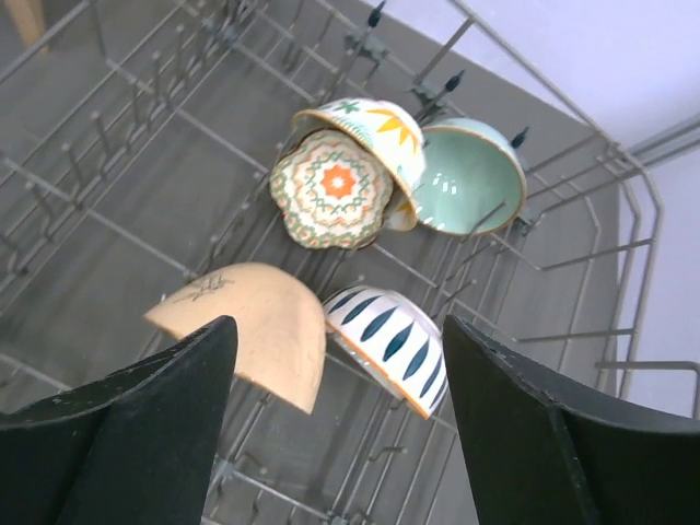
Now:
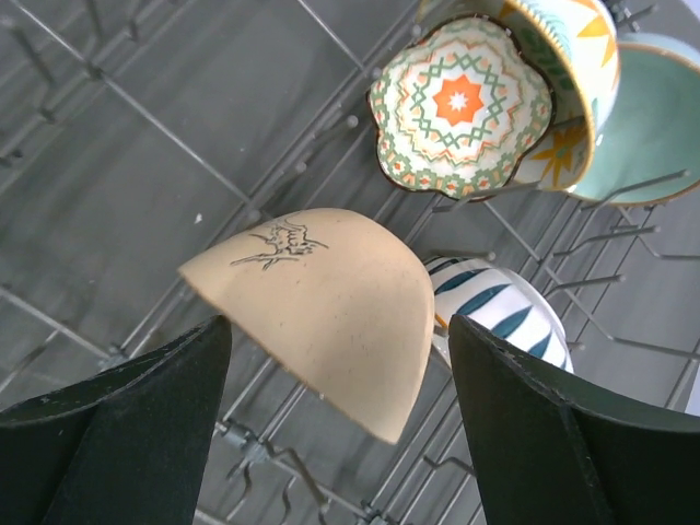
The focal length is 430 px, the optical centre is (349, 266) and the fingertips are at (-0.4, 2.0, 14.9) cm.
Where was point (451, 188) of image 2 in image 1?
[345, 242]
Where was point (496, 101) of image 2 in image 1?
[362, 177]
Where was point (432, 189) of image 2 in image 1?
[332, 246]
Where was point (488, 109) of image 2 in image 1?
[359, 184]
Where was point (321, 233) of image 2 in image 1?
[229, 277]
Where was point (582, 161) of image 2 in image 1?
[412, 206]
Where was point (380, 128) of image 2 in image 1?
[284, 210]
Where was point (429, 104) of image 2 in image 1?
[319, 188]
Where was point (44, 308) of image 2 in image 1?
[53, 375]
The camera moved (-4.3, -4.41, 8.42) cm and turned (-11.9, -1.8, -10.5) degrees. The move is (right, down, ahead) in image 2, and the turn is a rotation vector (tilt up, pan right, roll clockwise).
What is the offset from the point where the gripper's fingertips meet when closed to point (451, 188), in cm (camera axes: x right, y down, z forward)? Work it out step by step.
Same point in image 1: (345, 242)
Lens distortion: small
With the camera's turn undone = (345, 242) rotated by (11.9, 1.8, 10.5) degrees = (372, 151)
Disparity in x = 372 - 451 = -79 px
Pixels from centre = 372 - 349 = 23 px
Depth = (focal length × move right - pixels from centre × move ahead) / disparity = (430 × (-4.3) - 23 × 8.42) / (-79) = (-1849 - 193.66) / (-79) = -2042.66 / (-79) = 25.9 cm
Right of the camera = (x - centre x) × depth / focal length = (451 - 349) × 25.9 / 430 = 6.1 cm
Down from the camera = (y - centre y) × depth / focal length = (188 - 266) × 25.9 / 430 = -4.7 cm
Offset = (right, down, depth) - fingertips = (6.1, -4.7, 25.9) - (-0.4, 2.0, 14.9) = (6.5, -6.7, 11.0) cm
Between the fingers? no
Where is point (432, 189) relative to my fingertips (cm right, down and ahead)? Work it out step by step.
Same point in image 1: (332, 246)
Lens distortion: small
With the camera's turn undone = (332, 246) rotated by (11.9, 1.8, 10.5) degrees = (358, 153)
Disparity in x = 358 - 432 = -74 px
Pixels from centre = 358 - 349 = 9 px
Depth = (focal length × move right - pixels from centre × move ahead) / disparity = (430 × (-4.3) - 9 × 8.42) / (-74) = (-1849 - 75.78) / (-74) = -1924.78 / (-74) = 26.0 cm
Right of the camera = (x - centre x) × depth / focal length = (432 - 349) × 26.0 / 430 = 5.0 cm
Down from the camera = (y - centre y) × depth / focal length = (189 - 266) × 26.0 / 430 = -4.7 cm
Offset = (right, down, depth) - fingertips = (5.0, -4.7, 26.0) - (-0.4, 2.0, 14.9) = (5.4, -6.7, 11.1) cm
Between the fingers? no
